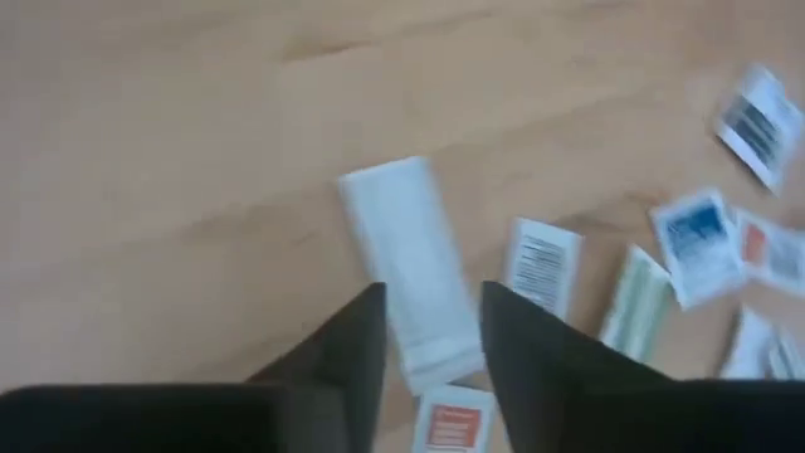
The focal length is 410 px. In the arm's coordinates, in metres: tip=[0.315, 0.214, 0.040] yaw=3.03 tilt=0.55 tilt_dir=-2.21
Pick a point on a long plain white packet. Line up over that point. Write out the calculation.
Long plain white packet: at (409, 269)
Going straight down, the gripper lands at: (390, 290)
Offset right in the picture ≈ 0.007 m
Offset up in the picture ≈ 0.008 m
Picture right, in the arm's axes = (cos(yaw), sin(yaw)) = (cos(3.03), sin(3.03)) = (-0.994, 0.111)
Picture up, in the arm's axes = (-sin(yaw), cos(yaw)) = (-0.111, -0.994)
Move = offset right * picture right + offset up * picture up = 0.007 * (-0.994, 0.111) + 0.008 * (-0.111, -0.994) = (-0.008, -0.007) m
Goal = tip + move = (0.315, 0.214) + (-0.008, -0.007) = (0.307, 0.207) m
Length of the move = sqrt((-0.008)^2 + (-0.007)^2) = 0.011 m
Lined up to begin with (within 0.02 m)? 0.011 < 0.02, so yes
